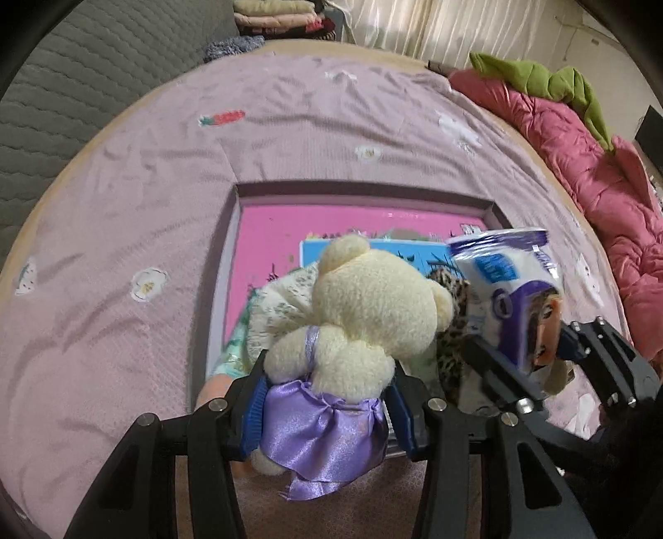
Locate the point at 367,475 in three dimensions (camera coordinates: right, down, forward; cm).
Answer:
(2.5, 12.3, 13.5)

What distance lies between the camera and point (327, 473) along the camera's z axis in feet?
0.23

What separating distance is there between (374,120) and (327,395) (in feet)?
1.38

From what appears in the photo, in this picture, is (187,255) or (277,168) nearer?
(187,255)

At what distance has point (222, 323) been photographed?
175 mm

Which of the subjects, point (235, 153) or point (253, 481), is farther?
point (235, 153)

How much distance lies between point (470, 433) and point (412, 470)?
109 millimetres

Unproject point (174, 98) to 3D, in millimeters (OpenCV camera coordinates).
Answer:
(-332, -410, 353)

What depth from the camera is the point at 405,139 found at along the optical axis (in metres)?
0.33

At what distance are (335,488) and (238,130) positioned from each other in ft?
1.33

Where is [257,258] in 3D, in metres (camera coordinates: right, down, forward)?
(-0.061, -0.027, 0.210)

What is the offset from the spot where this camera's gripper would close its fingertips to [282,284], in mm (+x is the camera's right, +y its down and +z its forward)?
(-25, -37, 7)

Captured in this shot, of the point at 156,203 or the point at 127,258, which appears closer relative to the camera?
the point at 127,258

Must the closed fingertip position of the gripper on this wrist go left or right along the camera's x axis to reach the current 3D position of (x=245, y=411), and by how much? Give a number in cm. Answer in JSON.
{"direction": "left", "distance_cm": 2.7}

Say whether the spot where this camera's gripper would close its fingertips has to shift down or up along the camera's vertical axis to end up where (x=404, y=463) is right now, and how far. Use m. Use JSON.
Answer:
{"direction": "down", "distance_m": 0.083}

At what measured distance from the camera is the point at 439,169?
0.30m

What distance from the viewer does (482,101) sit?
605 mm

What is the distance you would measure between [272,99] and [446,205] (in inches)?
13.92

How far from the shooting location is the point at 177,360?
0.16m

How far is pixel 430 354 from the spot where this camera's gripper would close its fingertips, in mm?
66

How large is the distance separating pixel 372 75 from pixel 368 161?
48.2cm

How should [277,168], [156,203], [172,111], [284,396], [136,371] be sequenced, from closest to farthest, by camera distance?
1. [284,396]
2. [136,371]
3. [156,203]
4. [277,168]
5. [172,111]

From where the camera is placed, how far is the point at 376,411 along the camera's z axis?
0.275ft

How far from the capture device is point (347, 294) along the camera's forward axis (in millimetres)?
90

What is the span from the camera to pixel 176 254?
20.0 cm

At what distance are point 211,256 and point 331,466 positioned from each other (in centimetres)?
16.1

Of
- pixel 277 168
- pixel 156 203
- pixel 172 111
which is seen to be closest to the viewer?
pixel 156 203
